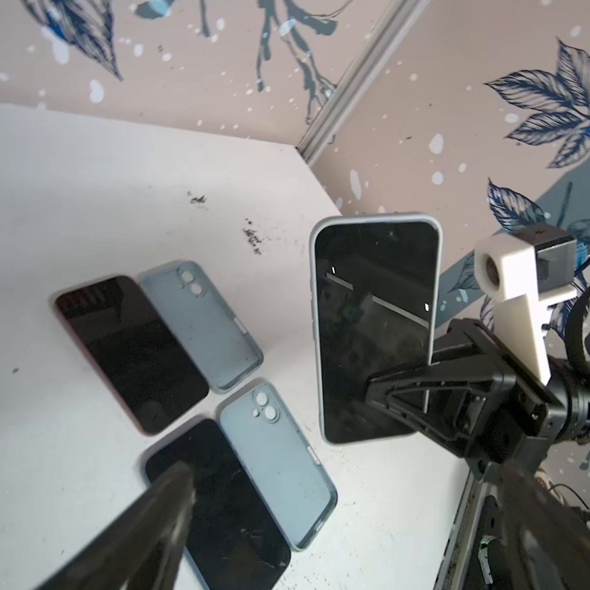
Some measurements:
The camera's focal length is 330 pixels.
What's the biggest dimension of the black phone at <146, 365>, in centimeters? I make the black phone at <146, 365> about 14.5 cm.
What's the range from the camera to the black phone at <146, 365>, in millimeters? Estimated at 313 mm.
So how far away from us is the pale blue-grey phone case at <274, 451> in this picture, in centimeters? 35.4 cm or so.
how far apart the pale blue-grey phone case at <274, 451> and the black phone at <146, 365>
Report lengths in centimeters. It comes to 15.3 cm.
